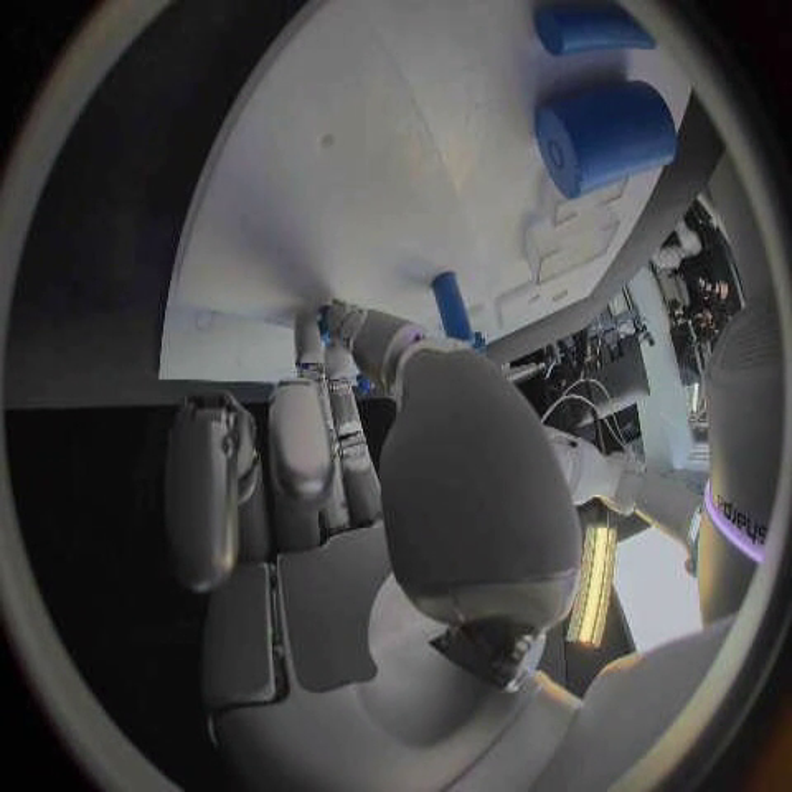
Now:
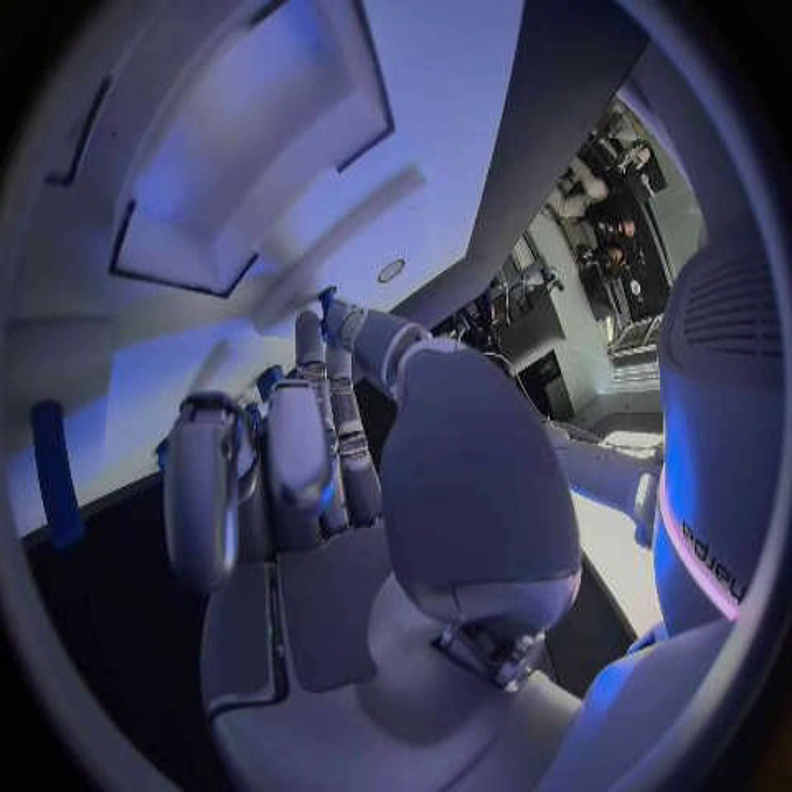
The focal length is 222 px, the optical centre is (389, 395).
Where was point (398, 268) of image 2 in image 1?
[560, 295]
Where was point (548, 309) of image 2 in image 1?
[637, 361]
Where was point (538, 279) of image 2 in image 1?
[630, 328]
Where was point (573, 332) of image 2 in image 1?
[658, 390]
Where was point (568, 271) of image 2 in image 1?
[659, 325]
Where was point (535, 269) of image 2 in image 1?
[628, 317]
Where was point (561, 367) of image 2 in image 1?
[641, 423]
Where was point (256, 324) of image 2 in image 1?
[501, 300]
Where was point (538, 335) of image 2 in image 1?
[624, 385]
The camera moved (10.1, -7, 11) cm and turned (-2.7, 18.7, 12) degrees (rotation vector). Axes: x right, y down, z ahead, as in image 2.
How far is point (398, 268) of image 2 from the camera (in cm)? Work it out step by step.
In image 1: (560, 295)
Lens distortion: too large to triangulate
Estimated depth ≈ 15.9 cm
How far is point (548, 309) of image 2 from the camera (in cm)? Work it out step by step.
In image 1: (637, 361)
Lens distortion: too large to triangulate
Estimated depth ≈ 126.2 cm
